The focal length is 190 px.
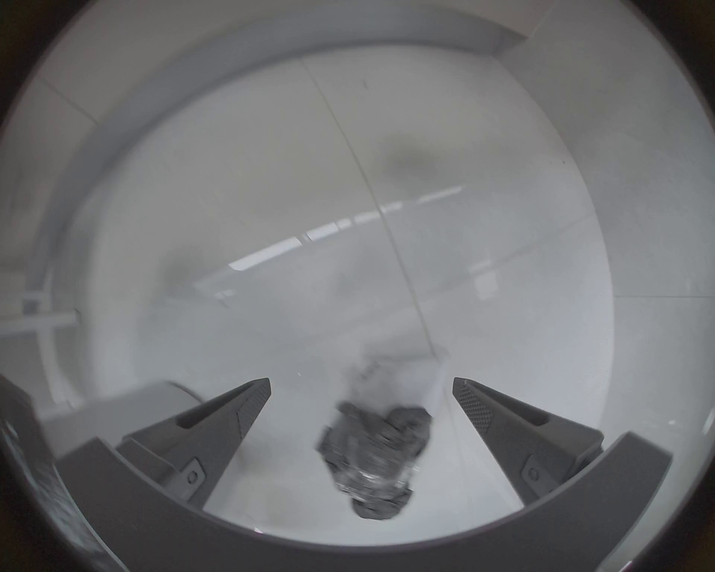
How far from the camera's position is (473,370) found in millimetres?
198

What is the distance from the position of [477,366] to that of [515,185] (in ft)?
0.840

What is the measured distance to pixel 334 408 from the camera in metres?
0.193

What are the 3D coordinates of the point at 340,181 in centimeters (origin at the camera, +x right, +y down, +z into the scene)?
(-1.7, -11.5, 19.7)

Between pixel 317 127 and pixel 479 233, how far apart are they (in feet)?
0.779

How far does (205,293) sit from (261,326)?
78 millimetres

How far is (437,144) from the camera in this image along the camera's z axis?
8.04 inches

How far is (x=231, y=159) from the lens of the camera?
0.189 m

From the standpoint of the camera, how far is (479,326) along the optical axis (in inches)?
7.88

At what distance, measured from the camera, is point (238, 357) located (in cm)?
18.7

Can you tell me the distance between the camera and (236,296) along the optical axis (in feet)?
0.614

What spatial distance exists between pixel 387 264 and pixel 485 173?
190mm

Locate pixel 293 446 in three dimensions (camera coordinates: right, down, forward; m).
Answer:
(-0.076, 0.193, 0.186)

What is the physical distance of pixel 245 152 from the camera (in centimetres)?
19.1

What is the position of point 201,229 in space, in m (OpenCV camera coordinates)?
(-0.182, -0.066, 0.184)

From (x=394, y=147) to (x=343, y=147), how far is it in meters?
0.062

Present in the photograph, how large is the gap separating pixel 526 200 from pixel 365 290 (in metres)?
0.272

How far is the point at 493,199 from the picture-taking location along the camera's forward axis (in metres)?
0.206
